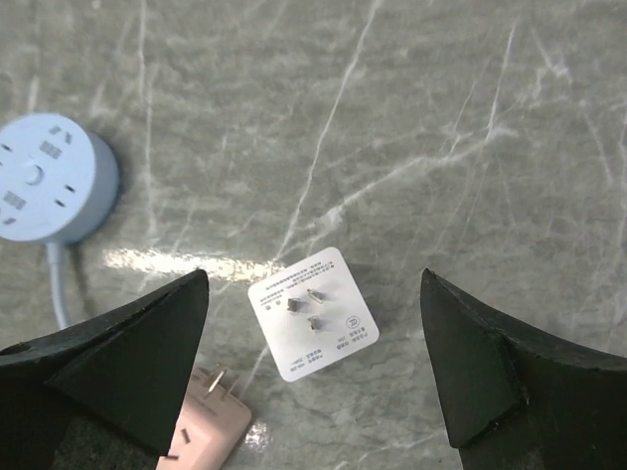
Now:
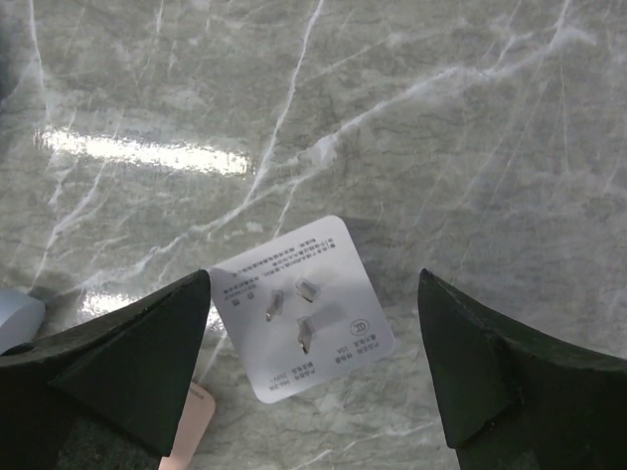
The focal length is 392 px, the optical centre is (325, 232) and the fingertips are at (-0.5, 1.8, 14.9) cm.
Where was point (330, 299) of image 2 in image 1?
[332, 303]
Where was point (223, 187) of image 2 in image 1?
[262, 245]
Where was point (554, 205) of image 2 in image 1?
[508, 248]
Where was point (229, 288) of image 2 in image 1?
[263, 298]
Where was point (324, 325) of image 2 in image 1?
[328, 321]
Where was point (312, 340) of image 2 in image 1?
[320, 332]
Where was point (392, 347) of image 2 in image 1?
[377, 337]
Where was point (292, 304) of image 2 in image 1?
[307, 308]
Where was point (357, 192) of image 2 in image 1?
[357, 245]
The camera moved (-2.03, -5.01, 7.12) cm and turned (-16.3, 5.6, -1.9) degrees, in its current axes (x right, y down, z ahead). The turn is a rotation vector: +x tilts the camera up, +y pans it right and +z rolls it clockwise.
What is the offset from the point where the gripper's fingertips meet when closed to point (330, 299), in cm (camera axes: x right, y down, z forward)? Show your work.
Match in image 1: (332, 303)
Lens distortion: small
Without the rotation = (332, 303) rotated by (16.3, -5.6, 1.9) degrees = (293, 190)
Parallax in y = 190 - 299 = -109 px
Pixels from centre = 190 - 232 = -42 px
Depth = (focal length · move down - pixels from centre · move ahead) / parallax = (392 · (-5.01) - (-42) · 7.12) / (-109) = (-1963.92 - (-299.04)) / (-109) = -1664.88 / (-109) = 15.3 cm
Right of the camera = (x - centre x) · depth / focal length = (330 - 325) · 15.3 / 392 = 0.2 cm
Down from the camera = (y - centre y) · depth / focal length = (299 - 232) · 15.3 / 392 = 2.6 cm
From the fingertips = (right, down, depth) - fingertips = (0.2, 2.6, 15.3) - (-0.5, 1.8, 14.9) = (0.7, 0.8, 0.4) cm
Is that point where the fingertips would close? yes
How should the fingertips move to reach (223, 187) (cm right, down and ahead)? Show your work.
Match in image 1: (262, 245)
Lens distortion: small
Without the rotation = (262, 245) rotated by (16.3, -5.6, 1.9) degrees = (220, 127)
Parallax in y = 127 - 187 = -60 px
Pixels from centre = 127 - 232 = -105 px
Depth = (focal length · move down - pixels from centre · move ahead) / parallax = (392 · (-5.01) - (-105) · 7.12) / (-60) = (-1963.92 - (-747.6)) / (-60) = -1216.32 / (-60) = 20.3 cm
Right of the camera = (x - centre x) · depth / focal length = (223 - 325) · 20.3 / 392 = -5.3 cm
Down from the camera = (y - centre y) · depth / focal length = (187 - 232) · 20.3 / 392 = -2.3 cm
From the fingertips = (right, down, depth) - fingertips = (-5.3, -2.3, 20.3) - (-0.5, 1.8, 14.9) = (-4.8, -4.1, 5.4) cm
Is that point where the fingertips would close? no
